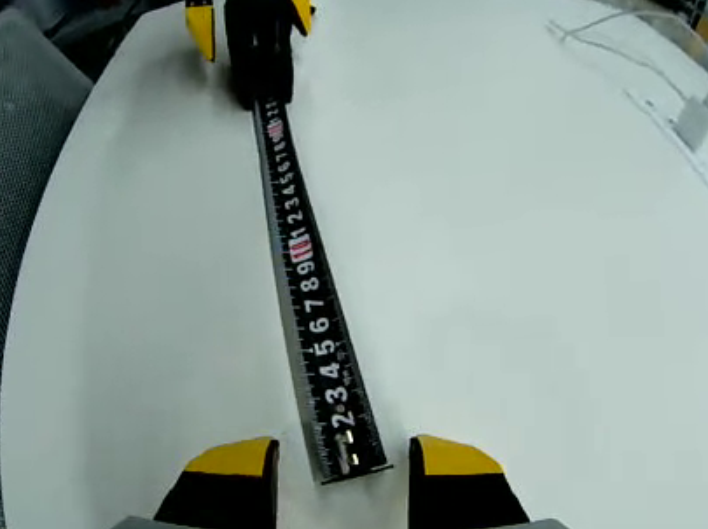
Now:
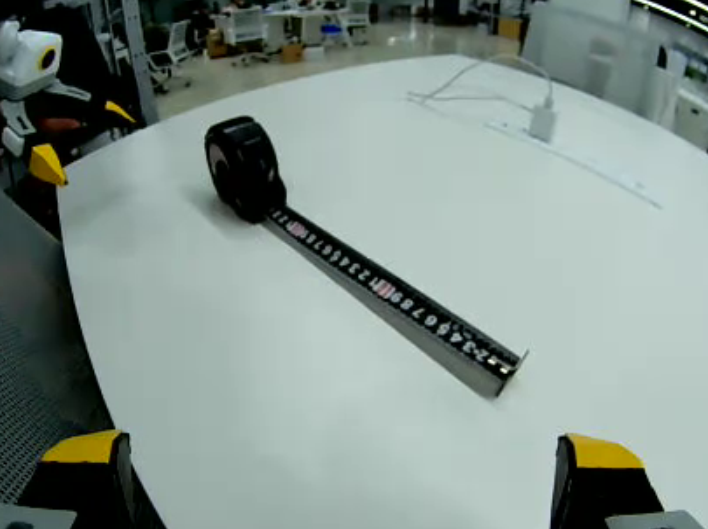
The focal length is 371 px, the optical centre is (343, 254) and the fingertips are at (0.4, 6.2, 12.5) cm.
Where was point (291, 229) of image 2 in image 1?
[270, 127]
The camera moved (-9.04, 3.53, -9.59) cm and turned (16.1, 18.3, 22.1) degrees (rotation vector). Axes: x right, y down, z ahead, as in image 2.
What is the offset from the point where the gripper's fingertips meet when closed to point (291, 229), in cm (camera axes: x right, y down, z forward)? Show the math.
In image 1: (270, 127)
Lens distortion: small
Without the rotation = (270, 127) rotated by (-16.1, -18.3, -22.1) degrees = (115, 288)
Shift in x = 115 − 291 = -176 px
Pixels from centre = 115 − 343 = -228 px
Depth = (focal length × move right − pixels from centre × move ahead) / shift = (371 × (-9.04) − (-228) × (-9.59)) / (-176) = (-3353.84 − 2186.52) / (-176) = -5540.36 / (-176) = 31.5 cm
Right of the camera = (x − centre x) × depth / focal length = (291 − 343) × 31.5 / 371 = -4.4 cm
Down from the camera = (y − centre y) × depth / focal length = (229 − 254) × 31.5 / 371 = -2.1 cm
Offset = (right, down, depth) − fingertips = (-4.4, -2.1, 31.5) − (0.4, 6.2, 12.5) = (-4.8, -8.3, 19.0) cm
Between the fingers? no
